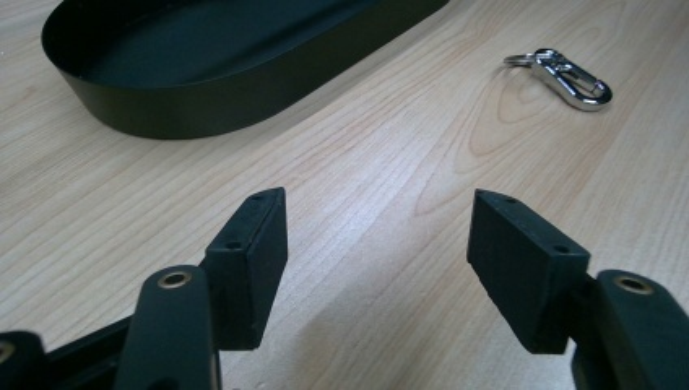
### So how far away from us is the point at column 340, row 285 in this picture? Answer in centimeters. Leave out the unit.
12.9

### Farther one, the point at column 319, row 195 or the point at column 333, row 77?
point at column 333, row 77

### Give me the range from the camera to the point at column 112, row 36. Answer in centimeters. Leave out the unit.
22.6

### Estimate the camera's range to the point at column 340, row 43. Answer in centimeters. Leave out the unit.
19.2

### Tell me: the point at column 498, row 117 or the point at column 241, row 226, which is nearer the camera?
point at column 241, row 226

### I want to know how far the point at column 333, row 77 is from the point at column 241, row 226. Answer in centimeters. Leave out the unit.
14.7

### Based on this photo, what's the distance between the point at column 498, row 117 and the point at column 112, row 36? Answer in centimeters. Leave out the unit.
24.1

### How far off is the point at column 340, row 43 from the point at column 319, row 195? Answer in centimeters. Leave out the unit.
9.3

